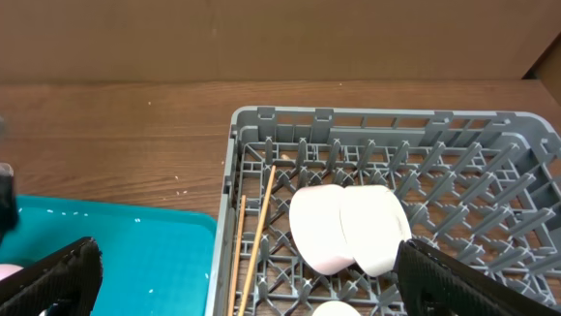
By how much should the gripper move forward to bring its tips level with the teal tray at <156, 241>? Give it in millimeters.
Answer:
311 mm
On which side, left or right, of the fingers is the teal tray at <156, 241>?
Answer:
left
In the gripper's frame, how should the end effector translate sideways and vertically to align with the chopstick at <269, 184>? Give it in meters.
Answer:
0.027 m to the right and 0.166 m down
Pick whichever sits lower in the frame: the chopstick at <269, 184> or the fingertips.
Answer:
the fingertips
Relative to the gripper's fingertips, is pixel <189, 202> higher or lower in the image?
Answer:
higher
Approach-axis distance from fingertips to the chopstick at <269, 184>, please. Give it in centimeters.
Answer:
30.0 cm
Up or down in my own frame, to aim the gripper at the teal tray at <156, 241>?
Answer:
down
